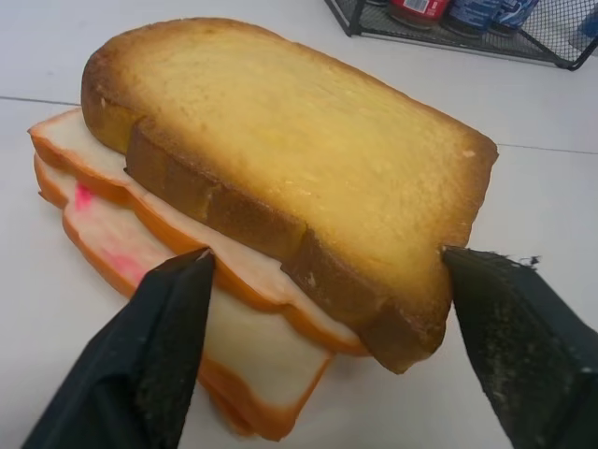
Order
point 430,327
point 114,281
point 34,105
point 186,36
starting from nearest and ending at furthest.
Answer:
point 430,327 → point 114,281 → point 186,36 → point 34,105

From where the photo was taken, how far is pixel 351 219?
10.2 centimetres

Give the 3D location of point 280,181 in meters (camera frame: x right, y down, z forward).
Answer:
(-0.005, -0.013, 0.103)

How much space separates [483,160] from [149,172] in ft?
0.401

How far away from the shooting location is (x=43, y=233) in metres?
0.132

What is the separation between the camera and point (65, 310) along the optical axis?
0.117 metres

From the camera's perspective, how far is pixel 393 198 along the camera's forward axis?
11.3 cm

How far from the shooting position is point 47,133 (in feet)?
0.385

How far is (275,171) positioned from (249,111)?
0.028 m

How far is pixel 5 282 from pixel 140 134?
7.0 cm

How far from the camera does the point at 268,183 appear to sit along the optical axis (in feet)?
0.333

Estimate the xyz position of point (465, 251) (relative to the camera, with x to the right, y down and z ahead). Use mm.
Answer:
(45, 6, 100)

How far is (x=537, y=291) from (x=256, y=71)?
11.7cm

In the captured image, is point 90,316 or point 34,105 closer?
point 90,316

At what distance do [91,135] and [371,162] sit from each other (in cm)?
9.3

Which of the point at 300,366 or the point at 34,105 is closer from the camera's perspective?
the point at 300,366

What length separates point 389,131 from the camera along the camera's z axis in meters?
0.139

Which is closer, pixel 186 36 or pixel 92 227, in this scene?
pixel 92 227

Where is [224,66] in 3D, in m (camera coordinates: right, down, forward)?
(-0.027, -0.059, 0.133)

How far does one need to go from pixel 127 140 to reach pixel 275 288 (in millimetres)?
63

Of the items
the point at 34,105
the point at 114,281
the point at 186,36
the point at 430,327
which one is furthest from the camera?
the point at 34,105

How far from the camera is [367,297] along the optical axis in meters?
0.092

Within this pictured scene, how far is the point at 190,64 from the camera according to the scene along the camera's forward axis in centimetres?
12.8
